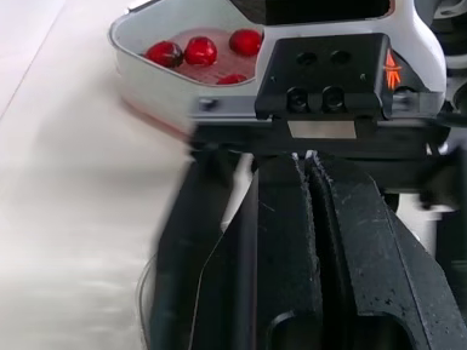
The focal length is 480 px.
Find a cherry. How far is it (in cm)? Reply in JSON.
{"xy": [201, 50], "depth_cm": 44.8}
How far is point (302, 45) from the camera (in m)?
0.143
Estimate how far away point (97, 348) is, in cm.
27.4
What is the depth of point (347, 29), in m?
0.139
